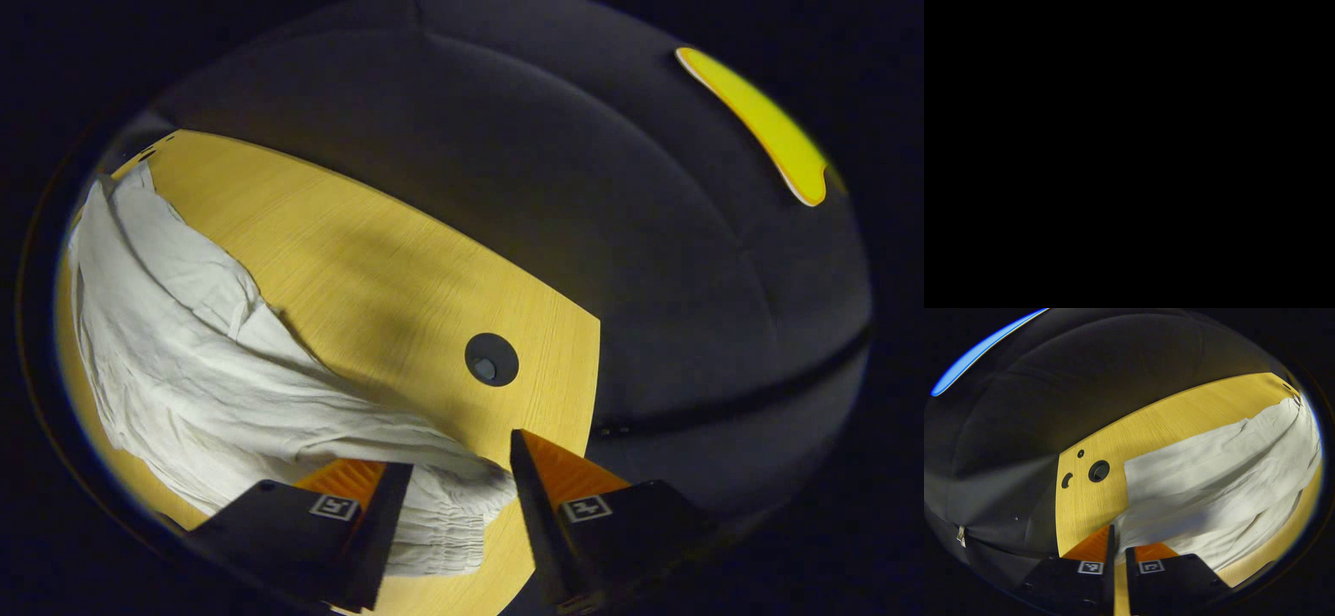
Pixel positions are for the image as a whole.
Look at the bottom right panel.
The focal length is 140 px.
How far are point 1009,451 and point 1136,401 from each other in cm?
35.0

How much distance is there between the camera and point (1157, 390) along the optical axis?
27.3cm

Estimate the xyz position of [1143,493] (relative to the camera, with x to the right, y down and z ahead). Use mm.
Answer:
(23, 58, 219)

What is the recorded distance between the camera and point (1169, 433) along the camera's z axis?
0.269m

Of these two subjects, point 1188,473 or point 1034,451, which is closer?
point 1188,473

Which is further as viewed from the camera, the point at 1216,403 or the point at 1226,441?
the point at 1216,403

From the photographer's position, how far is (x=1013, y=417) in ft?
0.591

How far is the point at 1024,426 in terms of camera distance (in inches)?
8.50

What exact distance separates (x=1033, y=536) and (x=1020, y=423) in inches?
20.24

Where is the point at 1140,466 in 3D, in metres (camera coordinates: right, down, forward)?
(0.020, 0.008, 0.252)

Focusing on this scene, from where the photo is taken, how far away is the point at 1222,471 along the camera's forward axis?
179 millimetres

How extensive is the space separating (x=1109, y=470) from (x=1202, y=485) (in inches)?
7.24

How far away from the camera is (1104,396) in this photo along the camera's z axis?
242 millimetres

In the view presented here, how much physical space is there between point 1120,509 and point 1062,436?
0.244 m

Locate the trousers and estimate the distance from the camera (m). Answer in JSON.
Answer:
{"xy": [1220, 479], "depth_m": 0.175}

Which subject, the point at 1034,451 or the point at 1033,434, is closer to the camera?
the point at 1033,434

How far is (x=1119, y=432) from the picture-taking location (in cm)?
33.6

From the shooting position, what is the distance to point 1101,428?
351 mm
